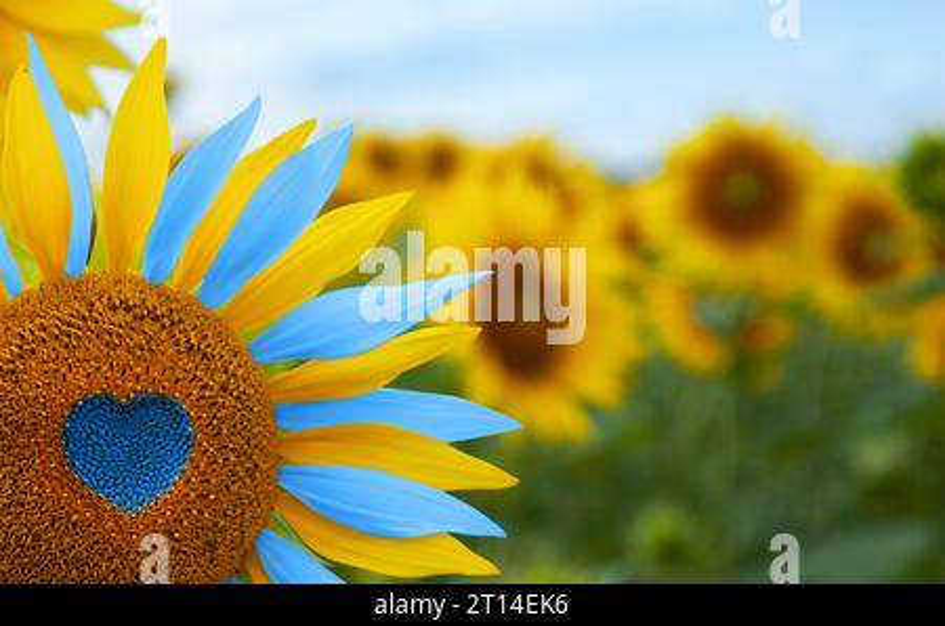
Give the true size of the yellow petal located at [393, 456] along its longest axis. 3.7 inches
Give the true size of the yellow flower head located at [526, 343] along its longest axis. 8.7 inches
Give the true size of the blue petal located at [400, 414] along its longest axis. 3.6 inches
I'd like the distance from the camera to the yellow flower head located at [526, 343]. 74.1 inches
Depth reading at the yellow petal located at [393, 456]? 35.6 inches
